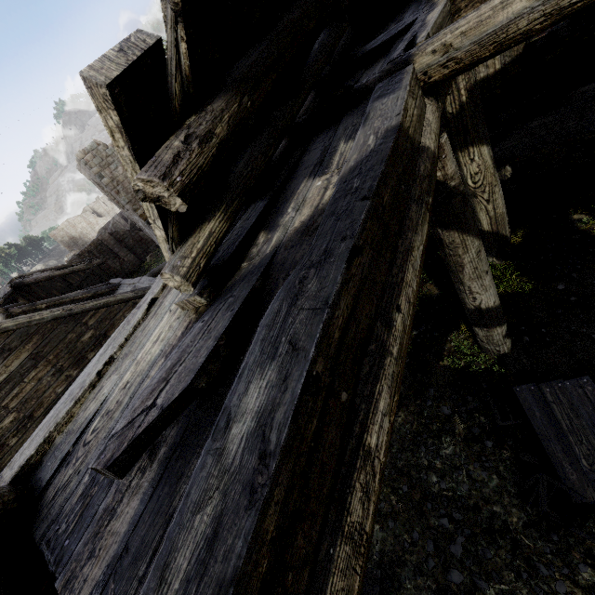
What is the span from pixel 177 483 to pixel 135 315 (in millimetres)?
2190

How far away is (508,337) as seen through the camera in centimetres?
570

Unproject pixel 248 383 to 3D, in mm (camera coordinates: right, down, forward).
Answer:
(-216, 381, 1319)

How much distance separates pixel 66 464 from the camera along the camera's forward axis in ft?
7.04

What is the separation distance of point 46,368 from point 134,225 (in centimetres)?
4259

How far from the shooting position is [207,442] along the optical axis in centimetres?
124

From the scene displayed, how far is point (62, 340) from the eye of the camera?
9.44 m

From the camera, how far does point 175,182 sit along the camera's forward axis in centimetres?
130

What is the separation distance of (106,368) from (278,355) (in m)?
2.30

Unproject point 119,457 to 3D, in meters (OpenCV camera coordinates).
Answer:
(-0.76, 0.69, 1.28)

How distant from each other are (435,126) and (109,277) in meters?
30.3

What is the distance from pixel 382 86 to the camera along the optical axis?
2.83m

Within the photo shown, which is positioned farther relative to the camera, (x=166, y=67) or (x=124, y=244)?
(x=124, y=244)

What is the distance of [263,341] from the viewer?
143 centimetres

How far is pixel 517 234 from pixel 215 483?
8.75 meters

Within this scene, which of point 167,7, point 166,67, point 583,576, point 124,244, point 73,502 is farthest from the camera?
point 124,244

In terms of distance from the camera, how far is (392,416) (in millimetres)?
1554

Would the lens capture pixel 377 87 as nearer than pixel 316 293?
No

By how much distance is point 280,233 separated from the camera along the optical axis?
2428 mm

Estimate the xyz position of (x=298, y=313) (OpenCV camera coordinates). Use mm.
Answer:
(7, 78, 1418)

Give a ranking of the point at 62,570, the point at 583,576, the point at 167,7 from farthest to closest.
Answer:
the point at 583,576
the point at 62,570
the point at 167,7

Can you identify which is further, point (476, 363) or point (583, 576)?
point (476, 363)

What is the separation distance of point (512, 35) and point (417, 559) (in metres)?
7.99
